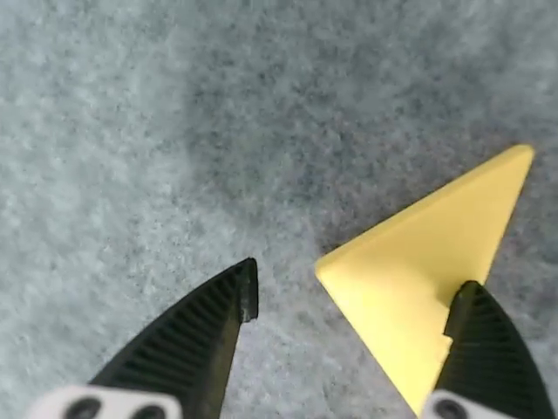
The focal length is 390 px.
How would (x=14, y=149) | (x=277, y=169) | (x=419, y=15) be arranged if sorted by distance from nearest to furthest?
(x=419, y=15)
(x=277, y=169)
(x=14, y=149)

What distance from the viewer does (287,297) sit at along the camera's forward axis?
0.448 feet

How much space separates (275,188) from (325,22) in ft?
0.166

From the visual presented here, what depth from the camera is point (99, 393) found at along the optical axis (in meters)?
0.072

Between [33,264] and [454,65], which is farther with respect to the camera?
[33,264]

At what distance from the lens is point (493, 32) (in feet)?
0.332

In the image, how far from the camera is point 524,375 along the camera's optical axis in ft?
0.264

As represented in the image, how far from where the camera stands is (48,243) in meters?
0.158

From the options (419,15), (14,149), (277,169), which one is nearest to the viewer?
(419,15)

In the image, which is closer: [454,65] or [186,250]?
[454,65]

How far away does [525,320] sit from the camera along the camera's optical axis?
117 millimetres

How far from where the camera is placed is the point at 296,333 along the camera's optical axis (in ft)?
0.457

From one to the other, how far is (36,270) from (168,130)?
0.089 m

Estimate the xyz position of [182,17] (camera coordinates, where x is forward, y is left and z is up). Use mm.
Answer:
(121, 32, 59)

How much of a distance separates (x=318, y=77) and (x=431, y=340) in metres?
0.085

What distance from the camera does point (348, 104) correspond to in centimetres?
11.5

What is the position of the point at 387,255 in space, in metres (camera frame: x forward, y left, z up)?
(0.116, -0.029, -0.013)

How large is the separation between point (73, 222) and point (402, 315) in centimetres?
12.4

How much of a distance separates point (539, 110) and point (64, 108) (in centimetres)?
15.0

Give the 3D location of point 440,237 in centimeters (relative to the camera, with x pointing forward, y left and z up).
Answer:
(11.2, -4.4, -0.8)

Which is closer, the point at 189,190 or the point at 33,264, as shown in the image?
the point at 189,190

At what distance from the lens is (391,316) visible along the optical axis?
0.120 m

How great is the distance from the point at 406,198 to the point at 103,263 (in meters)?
0.116
